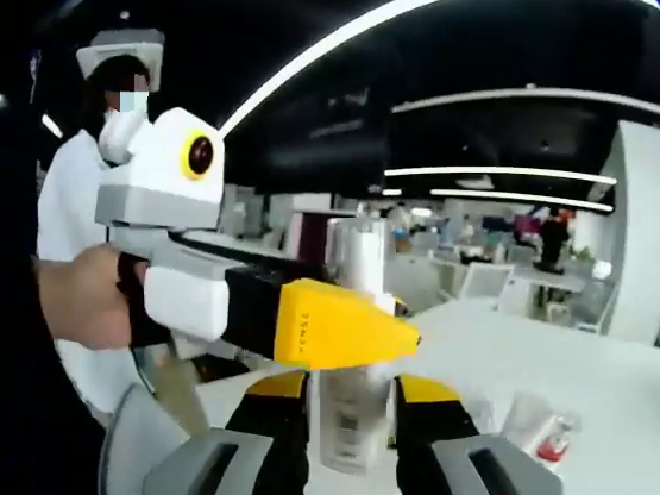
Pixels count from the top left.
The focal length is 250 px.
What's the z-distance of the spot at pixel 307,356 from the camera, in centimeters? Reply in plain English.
From where the picture was taken, the spot at pixel 307,356 is about 6.7 centimeters away.
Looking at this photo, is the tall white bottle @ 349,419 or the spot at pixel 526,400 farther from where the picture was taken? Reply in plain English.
Comparing the spot at pixel 526,400 and the tall white bottle @ 349,419, the more distant object is the spot at pixel 526,400.
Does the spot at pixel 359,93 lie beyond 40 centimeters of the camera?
yes
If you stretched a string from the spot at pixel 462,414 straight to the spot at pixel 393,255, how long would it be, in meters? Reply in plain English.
The distance of the spot at pixel 462,414 from the spot at pixel 393,255 is about 2.986 meters.
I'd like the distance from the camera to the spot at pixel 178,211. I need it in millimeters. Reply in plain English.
Seen from the camera, the spot at pixel 178,211 lies at a depth of 117 millimeters.
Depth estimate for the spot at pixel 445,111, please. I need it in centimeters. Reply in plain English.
The range from the camera to the spot at pixel 445,111 is 285.7 centimeters.
